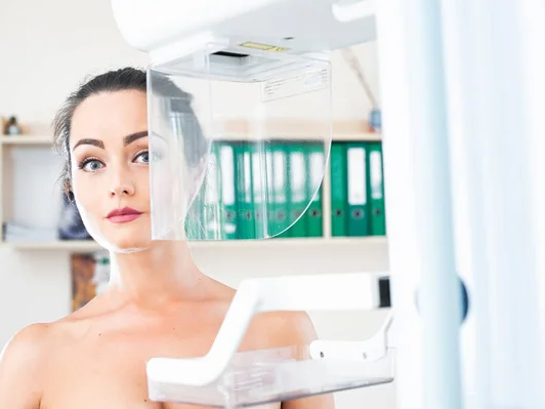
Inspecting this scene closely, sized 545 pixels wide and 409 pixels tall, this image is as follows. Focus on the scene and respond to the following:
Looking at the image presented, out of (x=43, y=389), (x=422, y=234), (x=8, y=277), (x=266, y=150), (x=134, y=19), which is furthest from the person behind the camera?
(x=8, y=277)

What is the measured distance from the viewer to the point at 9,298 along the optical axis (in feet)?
10.1

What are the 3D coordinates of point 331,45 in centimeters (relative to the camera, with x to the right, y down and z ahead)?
(7, -19, 93)

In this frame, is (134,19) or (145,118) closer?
(134,19)

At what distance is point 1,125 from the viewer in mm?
2992

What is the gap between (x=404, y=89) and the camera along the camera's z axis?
0.60m

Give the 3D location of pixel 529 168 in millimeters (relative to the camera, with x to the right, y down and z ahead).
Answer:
(202, -28, 628)

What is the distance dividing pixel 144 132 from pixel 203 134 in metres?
0.38

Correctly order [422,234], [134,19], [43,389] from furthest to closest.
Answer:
[43,389] → [134,19] → [422,234]

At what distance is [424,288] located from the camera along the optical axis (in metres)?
0.56

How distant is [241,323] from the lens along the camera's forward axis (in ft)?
2.57

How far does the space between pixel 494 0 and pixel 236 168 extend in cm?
57

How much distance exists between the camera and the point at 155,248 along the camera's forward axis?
149 centimetres

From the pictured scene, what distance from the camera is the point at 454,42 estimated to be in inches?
24.8

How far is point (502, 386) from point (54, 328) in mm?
1062

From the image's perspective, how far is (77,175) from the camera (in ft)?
4.92

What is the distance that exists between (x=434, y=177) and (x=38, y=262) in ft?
9.10

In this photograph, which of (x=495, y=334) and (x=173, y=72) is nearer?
(x=495, y=334)

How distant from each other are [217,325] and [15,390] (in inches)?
14.9

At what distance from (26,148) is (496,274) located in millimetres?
2732

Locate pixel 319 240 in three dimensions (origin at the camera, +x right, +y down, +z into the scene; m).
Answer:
(0.18, 0.14, 3.11)

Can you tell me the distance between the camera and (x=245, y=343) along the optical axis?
1432 millimetres

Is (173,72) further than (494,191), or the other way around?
(173,72)
